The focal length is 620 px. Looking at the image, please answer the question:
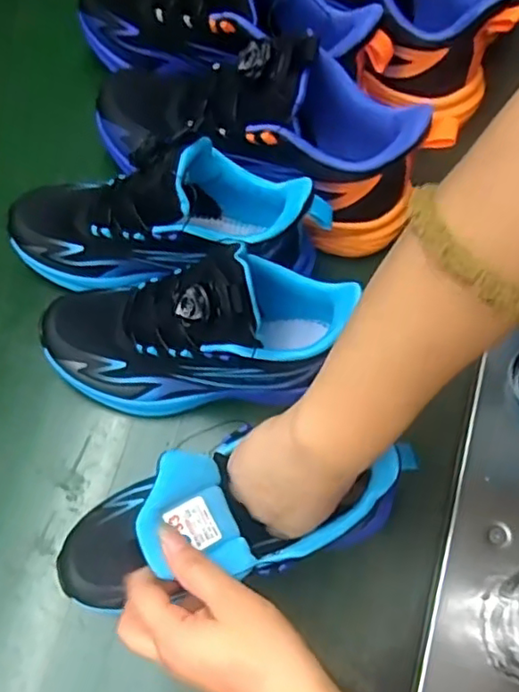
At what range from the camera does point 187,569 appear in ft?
1.005

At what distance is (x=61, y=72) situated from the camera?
0.621 metres

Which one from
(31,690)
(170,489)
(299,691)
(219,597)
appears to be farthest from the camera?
(31,690)

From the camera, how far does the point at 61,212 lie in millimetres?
466

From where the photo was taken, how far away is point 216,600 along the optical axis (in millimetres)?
290

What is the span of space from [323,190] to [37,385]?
258 millimetres

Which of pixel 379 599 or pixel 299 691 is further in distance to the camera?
pixel 379 599

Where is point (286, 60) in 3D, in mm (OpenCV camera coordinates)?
(17, -177, 427)

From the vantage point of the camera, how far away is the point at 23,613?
409 millimetres

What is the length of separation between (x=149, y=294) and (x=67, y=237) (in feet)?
0.276

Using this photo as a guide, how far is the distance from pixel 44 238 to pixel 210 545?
0.265m

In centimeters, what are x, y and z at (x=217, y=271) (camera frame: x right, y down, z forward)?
(-2.5, -3.9, 37.1)

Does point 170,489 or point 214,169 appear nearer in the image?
point 170,489

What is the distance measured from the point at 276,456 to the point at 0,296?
0.979 ft

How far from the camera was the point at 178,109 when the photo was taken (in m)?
0.503

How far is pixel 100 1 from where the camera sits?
56.3cm

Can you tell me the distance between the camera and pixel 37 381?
0.472 meters

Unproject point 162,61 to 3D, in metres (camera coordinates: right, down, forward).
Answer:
(-0.080, -0.227, 0.549)

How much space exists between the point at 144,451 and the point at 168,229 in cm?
16.0

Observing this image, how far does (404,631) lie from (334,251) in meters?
0.297

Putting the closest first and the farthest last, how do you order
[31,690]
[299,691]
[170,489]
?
[299,691] → [170,489] → [31,690]

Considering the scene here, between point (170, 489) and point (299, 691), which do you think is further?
point (170, 489)

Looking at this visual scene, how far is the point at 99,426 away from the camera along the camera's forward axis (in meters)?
0.461
